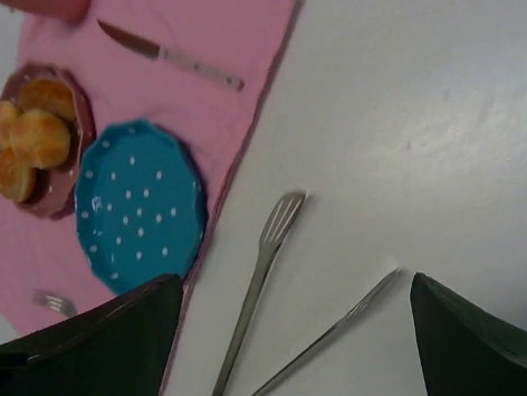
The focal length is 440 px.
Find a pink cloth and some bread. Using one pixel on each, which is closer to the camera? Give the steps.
Pink cloth: at (226, 13), depth ≈ 40.8 cm
Bread: at (39, 135), depth ≈ 49.2 cm
Depths: 40.8 < 49.2
Closer: pink cloth
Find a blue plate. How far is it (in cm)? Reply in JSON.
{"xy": [141, 208], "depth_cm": 47.8}
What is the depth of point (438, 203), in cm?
33.4
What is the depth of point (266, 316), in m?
0.42
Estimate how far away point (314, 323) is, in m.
0.40
